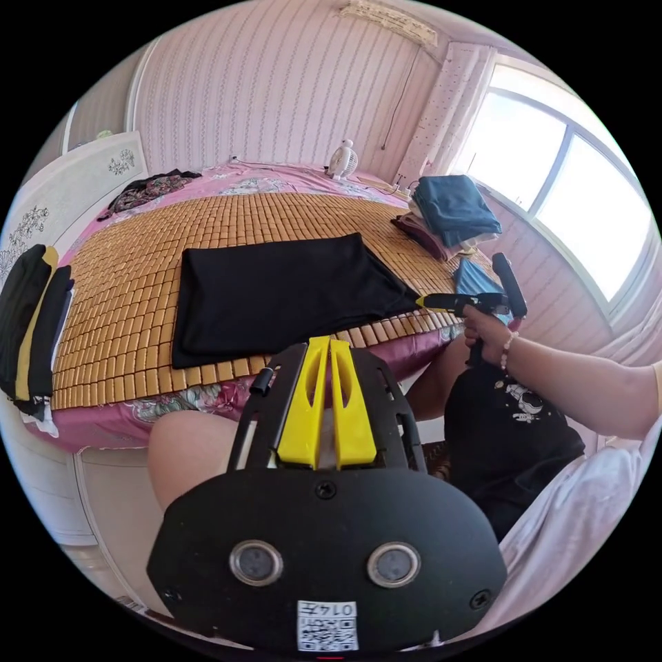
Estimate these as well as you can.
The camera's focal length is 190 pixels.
**Question:** Let me know the depth of the spot at [480, 201]. Use centimeters. Round it.
**Answer:** About 51 cm.

**Question:** I want to know how far the spot at [238, 198] is from the camera. Use centimeters. Round it.
**Answer:** The depth is 63 cm.

**Question:** Compare the depth of the spot at [421, 321] and the spot at [394, 210]; which is closer to the camera?
**Answer:** The spot at [421, 321] is closest.

**Question:** From where this photo was taken, how far away is the spot at [471, 311] (centimeters)? Round it.
**Answer:** Roughly 27 cm from the viewpoint.

**Question:** Find the depth of the spot at [237, 259]. Use centimeters. Round it.
**Answer:** Its depth is about 38 cm.

**Question:** From the camera, how far is the spot at [398, 340] (centimeters)? Round it.
**Answer:** Depth: 36 cm.

**Question:** In three-dimensional space, how far apart are the spot at [471, 311] and the spot at [394, 210] (centimeters)? Round it.
**Answer:** Straight line: 88 cm.

